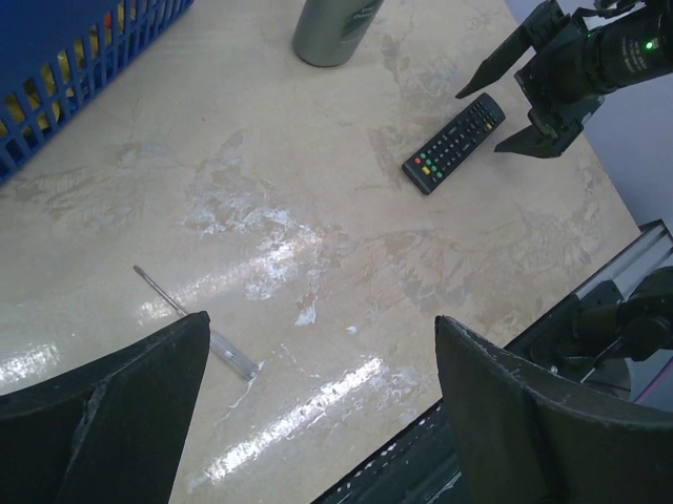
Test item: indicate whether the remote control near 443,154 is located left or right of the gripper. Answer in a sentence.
For alignment with the remote control near 443,154, the direction of travel is right.
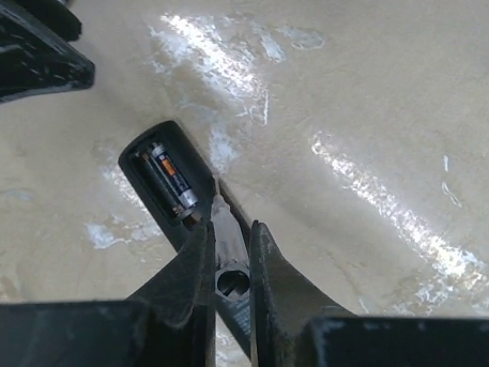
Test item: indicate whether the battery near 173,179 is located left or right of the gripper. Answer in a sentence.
For alignment with the battery near 173,179, the direction of travel is left.
